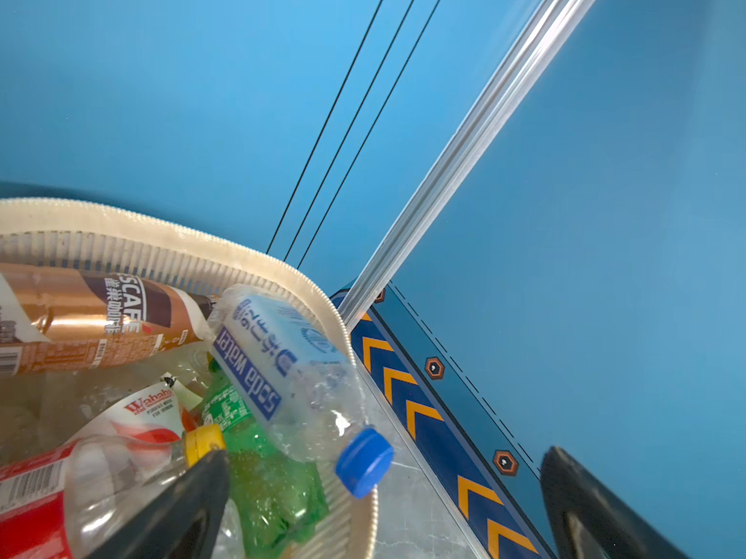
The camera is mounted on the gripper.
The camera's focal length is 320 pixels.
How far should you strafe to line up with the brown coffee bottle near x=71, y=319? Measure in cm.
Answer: 17.7 centimeters to the left
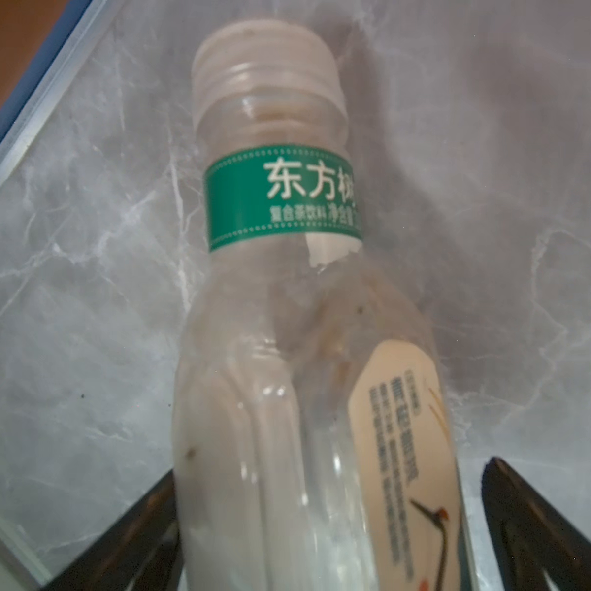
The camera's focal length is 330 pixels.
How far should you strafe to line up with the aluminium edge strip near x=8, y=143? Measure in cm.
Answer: 12.9 centimeters to the left
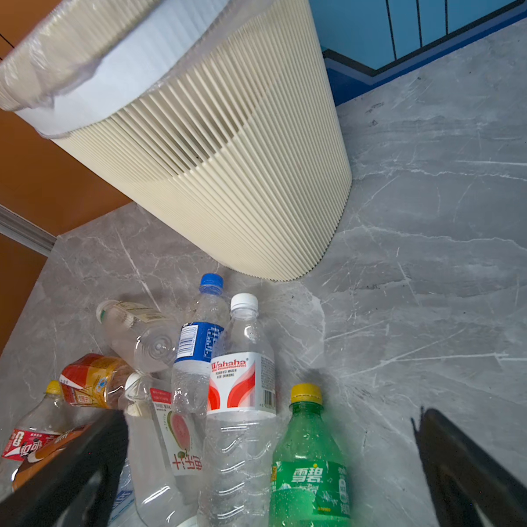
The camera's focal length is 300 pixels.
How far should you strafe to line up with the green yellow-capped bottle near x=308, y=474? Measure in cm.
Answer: 2.9 centimeters to the right
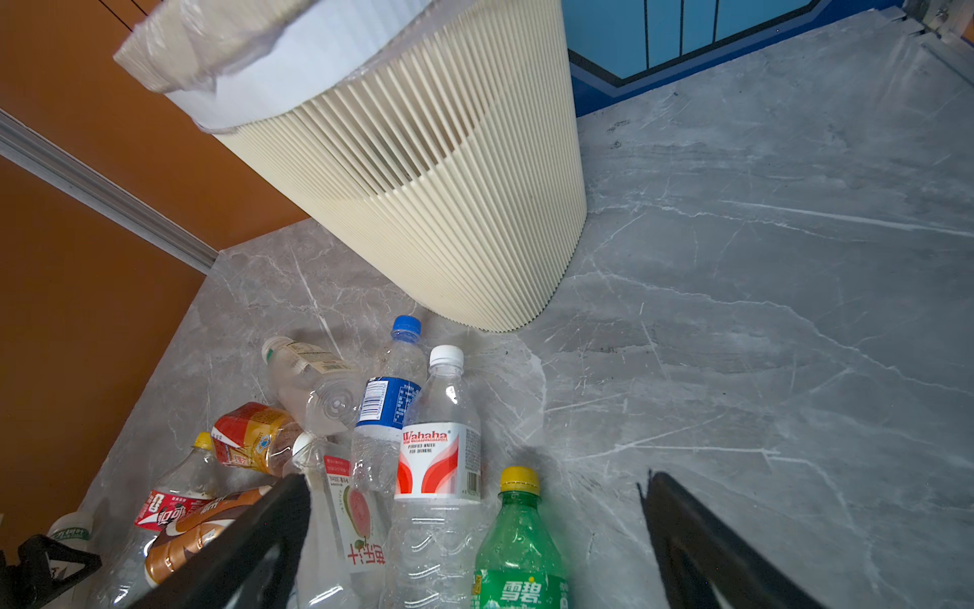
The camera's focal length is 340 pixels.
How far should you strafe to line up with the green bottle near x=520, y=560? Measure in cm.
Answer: 2.9 centimeters to the right
